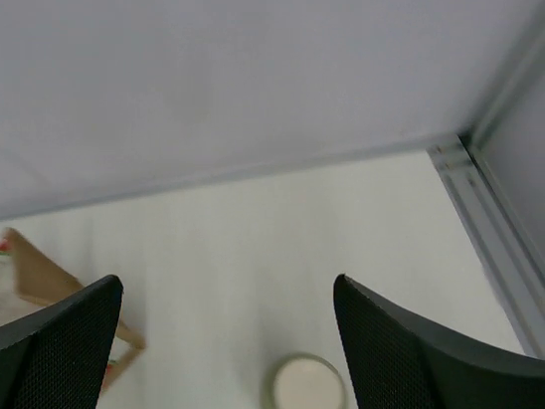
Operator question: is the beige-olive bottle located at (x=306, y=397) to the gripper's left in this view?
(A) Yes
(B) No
B

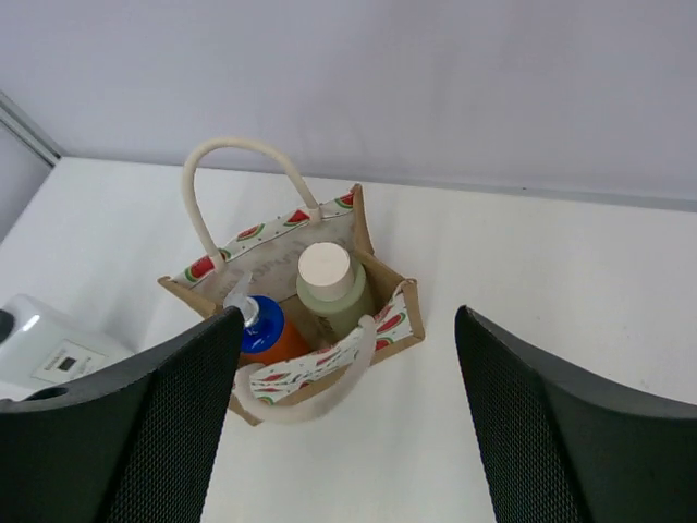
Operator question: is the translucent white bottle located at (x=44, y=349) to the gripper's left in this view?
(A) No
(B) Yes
B

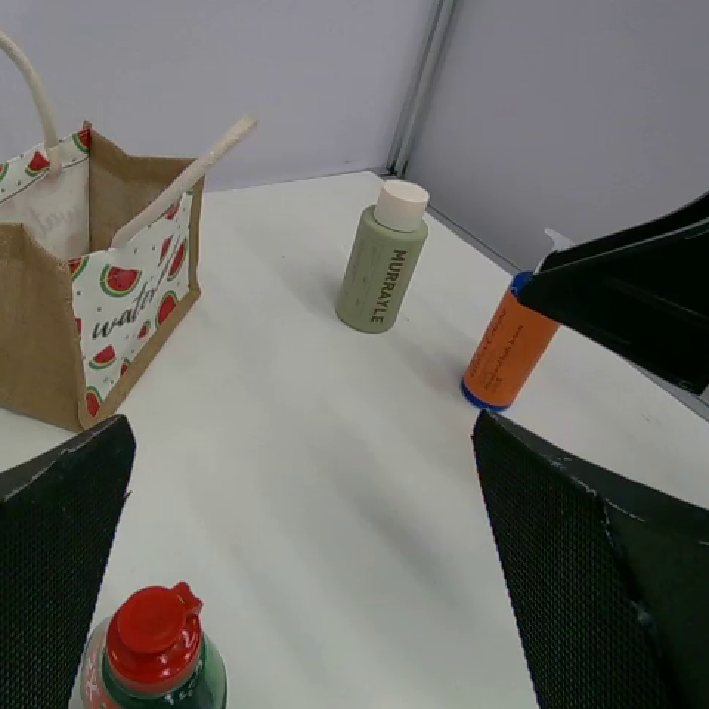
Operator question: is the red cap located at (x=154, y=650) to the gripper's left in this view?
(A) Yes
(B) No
A

